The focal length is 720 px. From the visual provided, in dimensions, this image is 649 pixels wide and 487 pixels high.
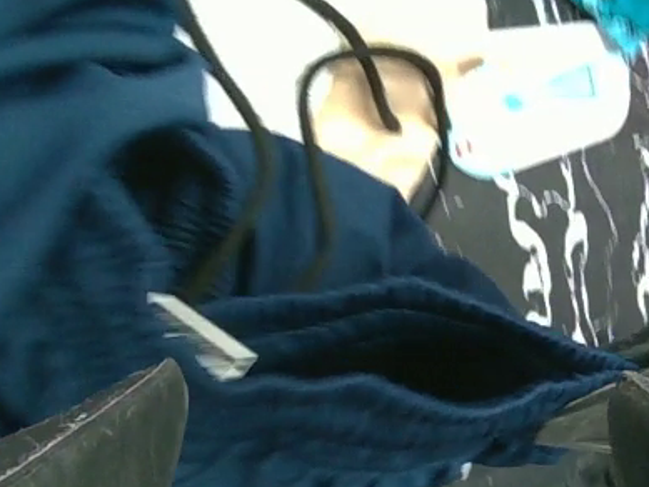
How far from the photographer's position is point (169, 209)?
0.850ft

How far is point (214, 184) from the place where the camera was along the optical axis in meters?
0.260

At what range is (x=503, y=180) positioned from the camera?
425 millimetres

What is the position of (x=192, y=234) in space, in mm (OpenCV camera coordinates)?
(-46, -3, 263)

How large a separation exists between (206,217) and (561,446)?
14.6 centimetres

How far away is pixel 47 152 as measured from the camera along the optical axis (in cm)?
22.1

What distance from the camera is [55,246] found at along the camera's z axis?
0.227m

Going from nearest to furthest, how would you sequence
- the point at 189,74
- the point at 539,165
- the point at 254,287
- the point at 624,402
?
the point at 624,402, the point at 189,74, the point at 254,287, the point at 539,165

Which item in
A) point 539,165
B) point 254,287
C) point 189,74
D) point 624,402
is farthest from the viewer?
point 539,165

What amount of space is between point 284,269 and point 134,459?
0.171 metres

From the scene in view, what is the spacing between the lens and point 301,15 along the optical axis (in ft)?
0.974

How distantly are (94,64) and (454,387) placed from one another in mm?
151

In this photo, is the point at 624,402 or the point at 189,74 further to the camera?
the point at 189,74

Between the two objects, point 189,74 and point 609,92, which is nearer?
point 189,74

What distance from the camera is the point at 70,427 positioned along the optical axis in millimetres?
105

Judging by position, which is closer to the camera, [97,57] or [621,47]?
[97,57]

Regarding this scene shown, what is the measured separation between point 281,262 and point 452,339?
0.288 ft

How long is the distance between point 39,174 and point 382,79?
16.9cm

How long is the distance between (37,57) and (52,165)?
3.1cm

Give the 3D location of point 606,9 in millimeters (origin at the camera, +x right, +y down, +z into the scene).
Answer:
(179, -148, 448)

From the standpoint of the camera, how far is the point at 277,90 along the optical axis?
293mm

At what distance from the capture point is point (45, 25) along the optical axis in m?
0.222

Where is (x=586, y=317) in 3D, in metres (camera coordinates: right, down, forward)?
(0.172, 0.048, 0.456)
